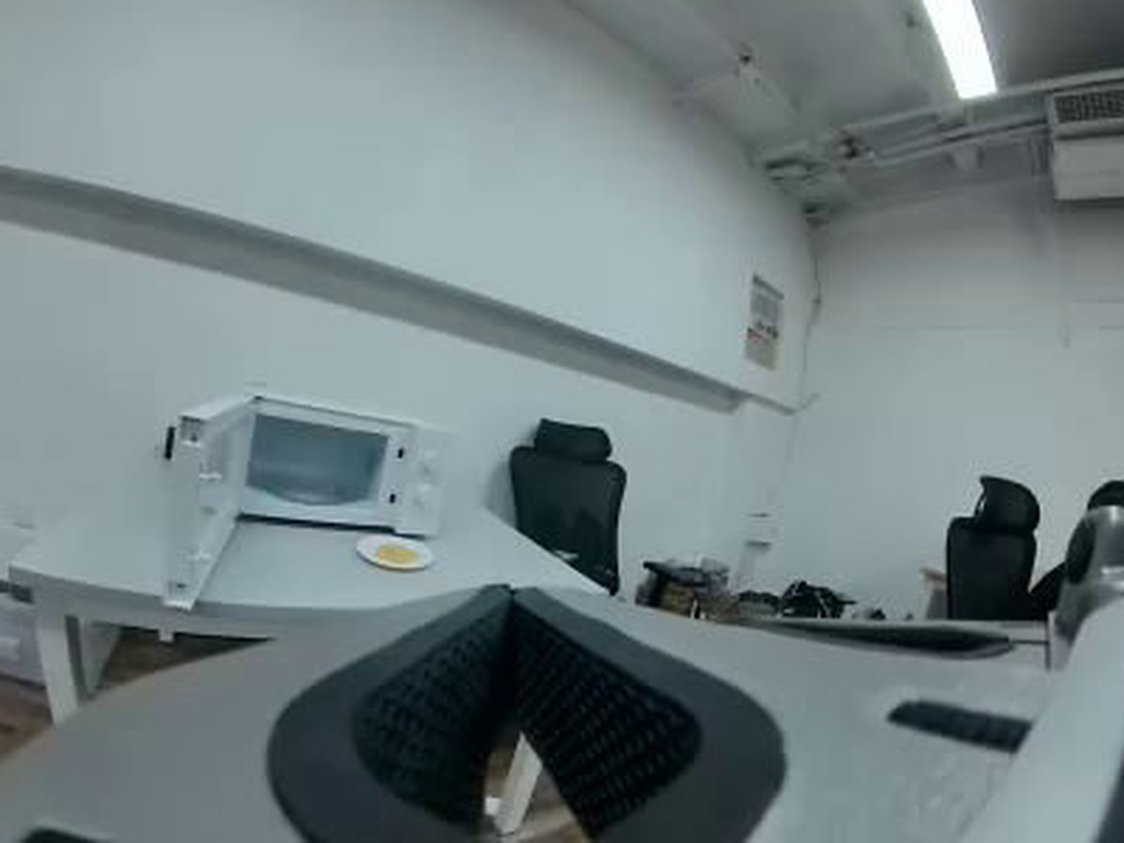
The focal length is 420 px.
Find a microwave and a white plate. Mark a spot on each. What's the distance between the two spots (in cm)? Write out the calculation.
Microwave: pixel (293, 481), depth ~ 94.6 cm
White plate: pixel (375, 546), depth ~ 78.8 cm
Offset across the image ~ 27.1 cm
Depth offset = 94.6 - 78.8 = 15.8 cm
Distance = sqrt(offset across the image**2 + depth offset**2) = sqrt(27.1**2 + 15.8**2) = 31.4 cm
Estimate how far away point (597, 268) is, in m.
1.82
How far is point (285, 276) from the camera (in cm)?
134.1
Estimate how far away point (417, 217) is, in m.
1.41
